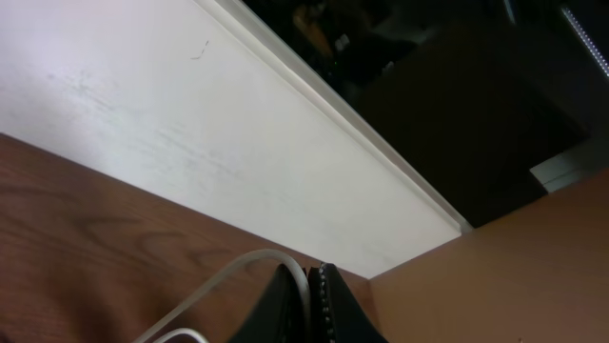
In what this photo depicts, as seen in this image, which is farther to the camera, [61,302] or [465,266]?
[465,266]

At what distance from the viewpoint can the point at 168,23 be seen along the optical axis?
378mm

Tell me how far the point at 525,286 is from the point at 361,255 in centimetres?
43.1

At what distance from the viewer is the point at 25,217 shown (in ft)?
1.382

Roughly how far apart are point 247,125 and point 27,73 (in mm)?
293

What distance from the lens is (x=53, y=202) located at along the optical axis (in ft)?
1.501

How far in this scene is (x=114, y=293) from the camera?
45.7 cm

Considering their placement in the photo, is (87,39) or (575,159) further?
(575,159)

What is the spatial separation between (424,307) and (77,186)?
0.935 m

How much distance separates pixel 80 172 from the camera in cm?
51.1

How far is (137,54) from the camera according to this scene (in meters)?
0.400

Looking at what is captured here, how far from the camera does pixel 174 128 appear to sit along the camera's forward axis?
19.46 inches

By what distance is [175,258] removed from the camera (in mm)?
566

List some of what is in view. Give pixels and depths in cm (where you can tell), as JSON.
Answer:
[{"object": "white cable", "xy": [259, 255]}, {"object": "white wall", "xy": [191, 125], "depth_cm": 49.5}]

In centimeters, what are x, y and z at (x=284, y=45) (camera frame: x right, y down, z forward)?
(-3.3, -18.6, 45.4)

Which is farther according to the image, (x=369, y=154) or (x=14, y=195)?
(x=369, y=154)

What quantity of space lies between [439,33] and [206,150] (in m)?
0.504

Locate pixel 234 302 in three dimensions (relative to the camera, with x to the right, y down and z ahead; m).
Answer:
(-0.145, 0.260, 0.614)
